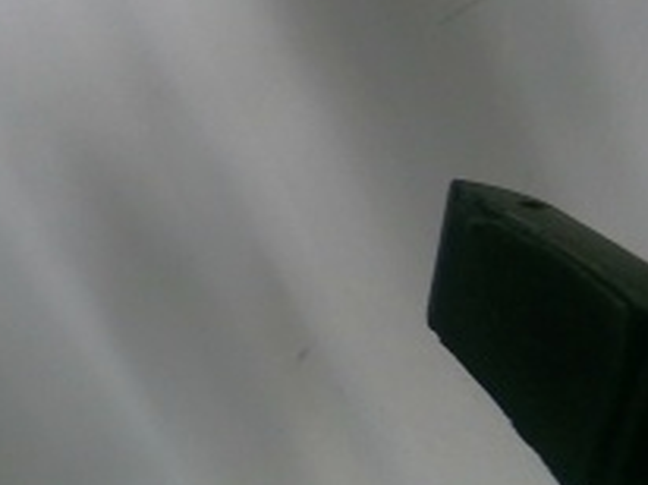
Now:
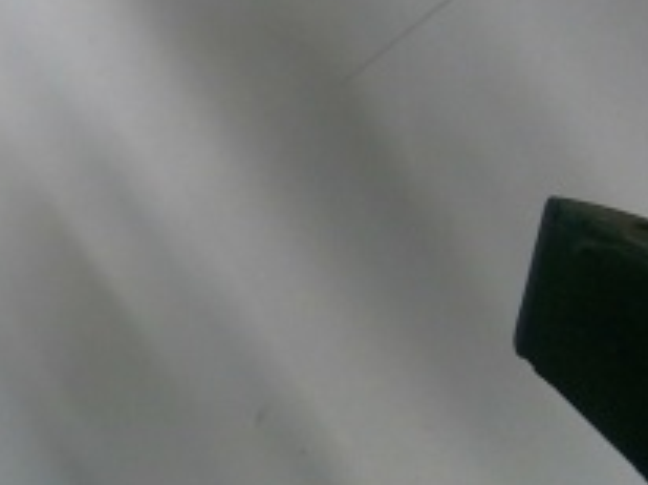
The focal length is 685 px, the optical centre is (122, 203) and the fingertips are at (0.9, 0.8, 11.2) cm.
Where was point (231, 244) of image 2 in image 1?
[296, 185]
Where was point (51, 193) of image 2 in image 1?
[117, 119]
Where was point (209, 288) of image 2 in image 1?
[267, 227]
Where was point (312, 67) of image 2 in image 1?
[416, 2]
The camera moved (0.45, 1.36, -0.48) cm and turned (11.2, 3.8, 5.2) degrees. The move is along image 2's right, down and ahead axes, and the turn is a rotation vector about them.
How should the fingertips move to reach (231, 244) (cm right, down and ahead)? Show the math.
Same point in image 1: (296, 185)
Lens distortion: small
Corrected for the turn = (296, 185) rotated by (-11.2, -3.8, -5.2) degrees = (254, 305)
Disparity in y = 305 − 244 = 61 px
Pixels from centre = 305 − 203 = 102 px
Depth = (focal length × move down − pixels from centre × move ahead) ÷ disparity = (685 × 1.36 − 102 × (-0.48)) ÷ 61 = (931.6 − (-48.96)) ÷ 61 = 980.56 ÷ 61 = 16.1 cm
Right of the camera = (x − centre x) × depth ÷ focal length = (231 − 122) × 16.1 ÷ 685 = 2.6 cm
Down from the camera = (y − centre y) × depth ÷ focal length = (244 − 203) × 16.1 ÷ 685 = 1.0 cm
From the fingertips = (right, down, depth) − fingertips = (2.6, 1.0, 16.1) − (0.9, 0.8, 11.2) = (1.7, 0.2, 4.9) cm
Between the fingers? no
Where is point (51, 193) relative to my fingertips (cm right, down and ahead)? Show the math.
Same point in image 1: (117, 119)
Lens distortion: small
Corrected for the turn = (117, 119) rotated by (-11.2, -3.8, -5.2) degrees = (70, 256)
Disparity in y = 256 − 193 = 63 px
Pixels from centre = 256 − 203 = 53 px
Depth = (focal length × move down − pixels from centre × move ahead) ÷ disparity = (685 × 1.36 − 53 × (-0.48)) ÷ 63 = (931.6 − (-25.44)) ÷ 63 = 957.04 ÷ 63 = 15.2 cm
Right of the camera = (x − centre x) × depth ÷ focal length = (51 − 122) × 15.2 ÷ 685 = -1.6 cm
Down from the camera = (y − centre y) × depth ÷ focal length = (193 − 203) × 15.2 ÷ 685 = -0.2 cm
From the fingertips = (right, down, depth) − fingertips = (-1.6, -0.2, 15.2) − (0.9, 0.8, 11.2) = (-2.5, -1.0, 4.0) cm
Between the fingers? no
